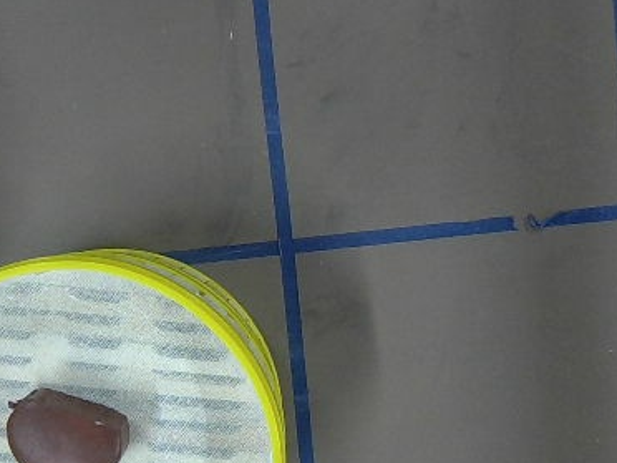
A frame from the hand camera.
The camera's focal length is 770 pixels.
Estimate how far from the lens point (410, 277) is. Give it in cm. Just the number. 52.3
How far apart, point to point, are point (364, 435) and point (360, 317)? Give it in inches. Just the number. 3.2
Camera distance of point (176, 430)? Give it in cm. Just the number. 43.4
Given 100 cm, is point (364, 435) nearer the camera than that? yes
